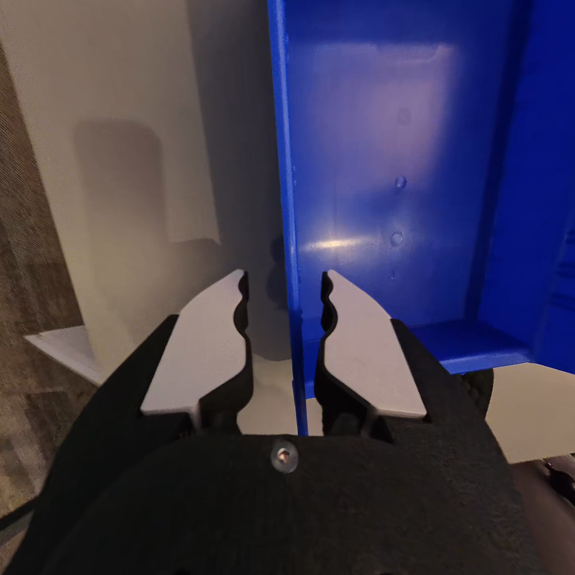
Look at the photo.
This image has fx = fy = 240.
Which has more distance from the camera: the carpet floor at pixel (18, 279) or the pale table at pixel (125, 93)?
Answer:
The carpet floor.
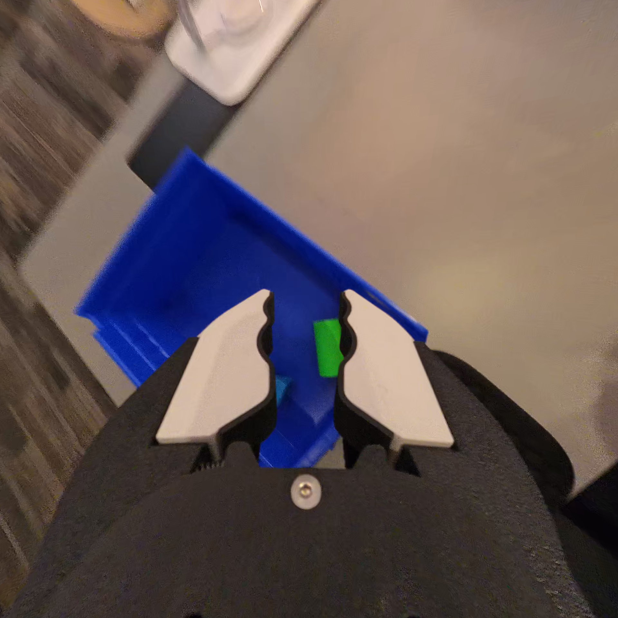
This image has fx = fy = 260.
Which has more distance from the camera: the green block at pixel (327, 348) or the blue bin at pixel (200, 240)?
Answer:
The blue bin.
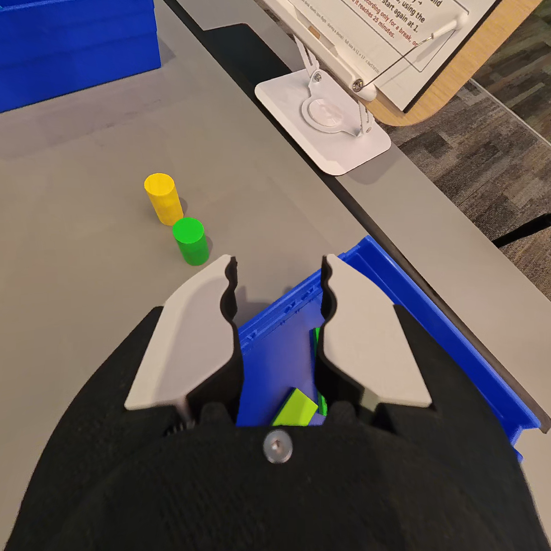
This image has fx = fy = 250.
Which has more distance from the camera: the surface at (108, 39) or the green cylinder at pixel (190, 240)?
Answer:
The surface at (108, 39).
